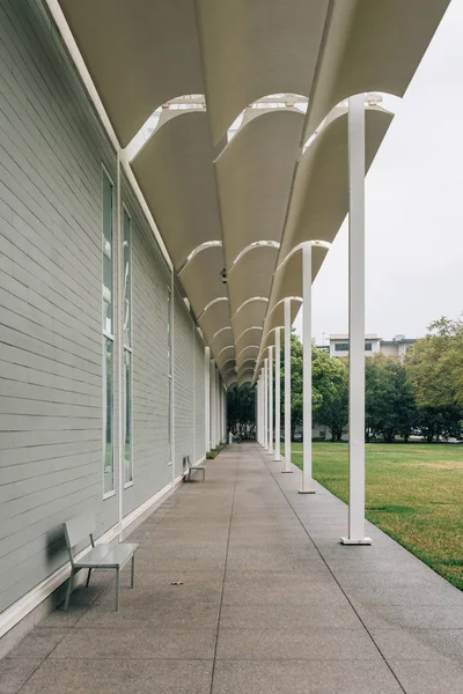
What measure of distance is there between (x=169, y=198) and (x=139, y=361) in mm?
2495

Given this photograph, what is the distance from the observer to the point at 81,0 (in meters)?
5.98

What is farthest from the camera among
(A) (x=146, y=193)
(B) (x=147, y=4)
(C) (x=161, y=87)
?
(A) (x=146, y=193)

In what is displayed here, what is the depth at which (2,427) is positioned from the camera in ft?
17.1

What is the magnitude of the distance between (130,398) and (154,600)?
15.6ft

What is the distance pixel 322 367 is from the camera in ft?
202

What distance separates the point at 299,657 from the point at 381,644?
64cm

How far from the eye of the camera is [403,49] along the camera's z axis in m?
7.10

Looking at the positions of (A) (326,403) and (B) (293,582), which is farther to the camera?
(A) (326,403)

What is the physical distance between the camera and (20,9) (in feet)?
18.6

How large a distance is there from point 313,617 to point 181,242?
354 inches

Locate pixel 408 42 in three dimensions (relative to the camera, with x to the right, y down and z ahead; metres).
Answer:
(1.56, -2.69, 6.96)

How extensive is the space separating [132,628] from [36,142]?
12.3 feet

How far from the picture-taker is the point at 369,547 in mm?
9203

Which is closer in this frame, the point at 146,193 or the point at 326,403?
the point at 146,193

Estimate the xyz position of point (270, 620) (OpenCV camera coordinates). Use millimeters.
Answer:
(293, 2068, 5949)

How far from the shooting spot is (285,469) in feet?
73.6

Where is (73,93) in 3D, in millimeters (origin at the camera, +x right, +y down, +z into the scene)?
(-1477, -2374, 7359)

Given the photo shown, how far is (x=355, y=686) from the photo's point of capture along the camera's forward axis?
449 cm

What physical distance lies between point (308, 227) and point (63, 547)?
7889 millimetres

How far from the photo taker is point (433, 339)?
59188 mm

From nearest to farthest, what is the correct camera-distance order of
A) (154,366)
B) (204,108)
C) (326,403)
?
(204,108) → (154,366) → (326,403)
